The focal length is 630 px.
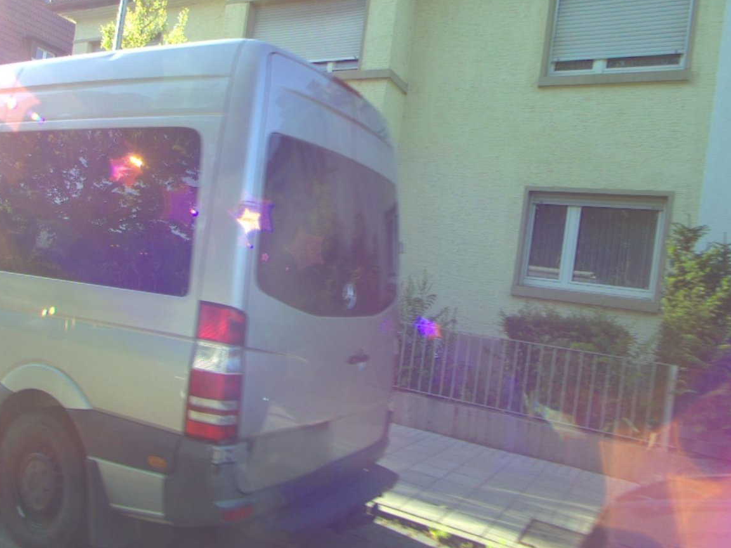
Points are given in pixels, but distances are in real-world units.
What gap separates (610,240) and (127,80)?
26.4 ft

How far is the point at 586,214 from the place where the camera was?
31.9 feet

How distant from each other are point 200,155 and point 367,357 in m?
1.51

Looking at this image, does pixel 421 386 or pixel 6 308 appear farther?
pixel 421 386

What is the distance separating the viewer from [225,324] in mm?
2513

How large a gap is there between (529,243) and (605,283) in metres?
1.21

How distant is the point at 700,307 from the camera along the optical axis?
6387 mm

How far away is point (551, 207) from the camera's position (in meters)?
9.98

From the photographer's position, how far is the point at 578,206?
9.46 meters

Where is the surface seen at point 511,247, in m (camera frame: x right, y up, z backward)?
(2.18, 0.38, -9.73)

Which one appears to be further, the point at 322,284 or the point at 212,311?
the point at 322,284

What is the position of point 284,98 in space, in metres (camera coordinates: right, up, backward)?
(-0.38, 0.78, -2.90)

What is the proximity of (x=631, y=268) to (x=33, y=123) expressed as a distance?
835 centimetres

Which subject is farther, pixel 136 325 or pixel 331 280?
pixel 331 280

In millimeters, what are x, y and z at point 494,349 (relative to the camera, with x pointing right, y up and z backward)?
(1920, -1093, -9634)

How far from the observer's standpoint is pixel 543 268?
9992 millimetres

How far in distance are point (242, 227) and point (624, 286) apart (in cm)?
794

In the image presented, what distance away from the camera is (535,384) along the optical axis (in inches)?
291

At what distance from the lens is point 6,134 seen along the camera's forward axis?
11.4 feet

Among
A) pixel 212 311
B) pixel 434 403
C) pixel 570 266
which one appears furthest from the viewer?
pixel 570 266

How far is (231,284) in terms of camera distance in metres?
2.63

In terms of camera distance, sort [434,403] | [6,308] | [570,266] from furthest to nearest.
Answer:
[570,266]
[434,403]
[6,308]

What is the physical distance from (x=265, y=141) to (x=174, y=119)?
1.56 ft
